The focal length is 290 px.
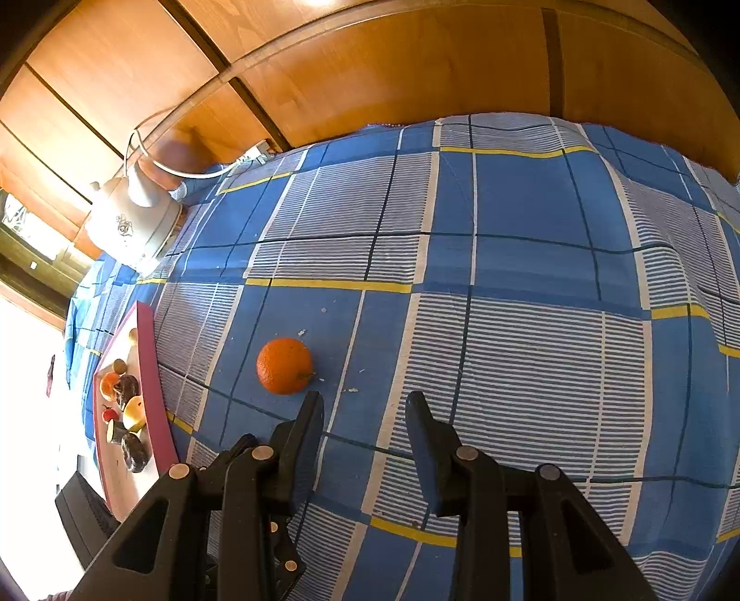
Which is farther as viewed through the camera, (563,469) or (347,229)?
(347,229)

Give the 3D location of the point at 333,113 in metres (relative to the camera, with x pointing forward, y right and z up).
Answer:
(0.297, -0.040, 0.274)

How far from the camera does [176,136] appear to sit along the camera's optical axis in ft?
1.11

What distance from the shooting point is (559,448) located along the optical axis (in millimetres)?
121

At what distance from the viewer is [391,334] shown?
0.19 m

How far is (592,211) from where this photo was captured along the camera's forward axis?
156 millimetres

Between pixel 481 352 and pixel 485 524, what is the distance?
124 millimetres

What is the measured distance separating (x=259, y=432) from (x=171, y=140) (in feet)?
1.69

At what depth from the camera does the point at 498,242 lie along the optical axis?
180mm

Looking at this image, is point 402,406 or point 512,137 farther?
point 512,137

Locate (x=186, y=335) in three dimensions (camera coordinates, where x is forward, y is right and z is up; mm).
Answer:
(269, -195, -15)

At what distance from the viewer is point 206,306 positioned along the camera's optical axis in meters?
0.27

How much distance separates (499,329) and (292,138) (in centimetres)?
38.6

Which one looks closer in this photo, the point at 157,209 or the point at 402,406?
the point at 402,406

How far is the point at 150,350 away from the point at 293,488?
31.3 cm

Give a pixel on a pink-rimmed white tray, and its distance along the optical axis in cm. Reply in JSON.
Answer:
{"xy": [151, 370], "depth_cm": 25.0}

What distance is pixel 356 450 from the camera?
0.17m

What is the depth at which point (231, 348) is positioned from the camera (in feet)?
0.77
